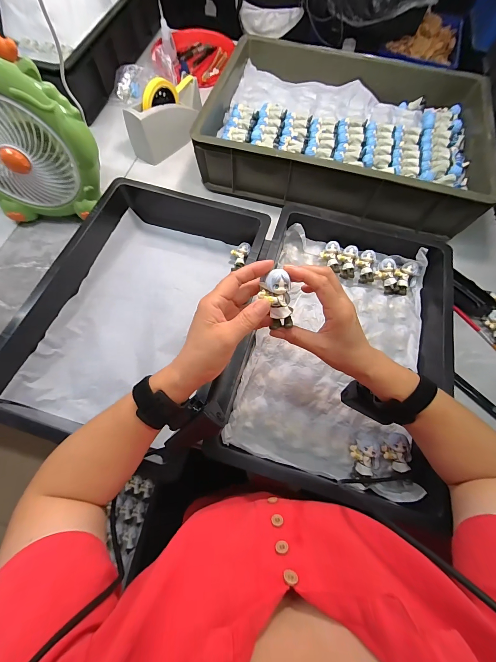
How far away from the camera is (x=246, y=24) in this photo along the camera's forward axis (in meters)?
0.806

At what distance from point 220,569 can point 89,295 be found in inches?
17.47

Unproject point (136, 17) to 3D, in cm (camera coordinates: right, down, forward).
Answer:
(-29.7, -83.4, 70.5)

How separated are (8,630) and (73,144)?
0.568 metres

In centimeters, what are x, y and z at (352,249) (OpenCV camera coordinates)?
(19.3, -15.1, 49.0)

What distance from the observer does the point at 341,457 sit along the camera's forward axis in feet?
1.247

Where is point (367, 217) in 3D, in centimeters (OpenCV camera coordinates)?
(25.0, -23.9, 55.6)

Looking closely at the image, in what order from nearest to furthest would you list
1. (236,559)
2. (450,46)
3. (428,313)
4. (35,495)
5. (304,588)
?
(304,588), (236,559), (35,495), (428,313), (450,46)

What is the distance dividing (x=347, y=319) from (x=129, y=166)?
635 millimetres

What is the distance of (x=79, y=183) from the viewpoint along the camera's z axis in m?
0.484

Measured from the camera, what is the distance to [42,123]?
396mm

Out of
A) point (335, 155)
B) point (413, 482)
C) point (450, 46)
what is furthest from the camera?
point (450, 46)

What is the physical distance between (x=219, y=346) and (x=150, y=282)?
0.312 m

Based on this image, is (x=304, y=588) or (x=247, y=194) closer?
(x=304, y=588)

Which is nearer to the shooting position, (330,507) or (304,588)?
(304,588)

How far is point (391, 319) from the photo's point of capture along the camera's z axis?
468 millimetres

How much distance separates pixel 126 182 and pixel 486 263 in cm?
70.9

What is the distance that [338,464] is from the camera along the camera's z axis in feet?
1.238

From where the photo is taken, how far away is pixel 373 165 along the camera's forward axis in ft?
1.784

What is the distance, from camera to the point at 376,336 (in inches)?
17.54

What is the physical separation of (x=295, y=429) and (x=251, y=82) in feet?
2.609

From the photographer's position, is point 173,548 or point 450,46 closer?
point 173,548

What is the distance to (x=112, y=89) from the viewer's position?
687 mm
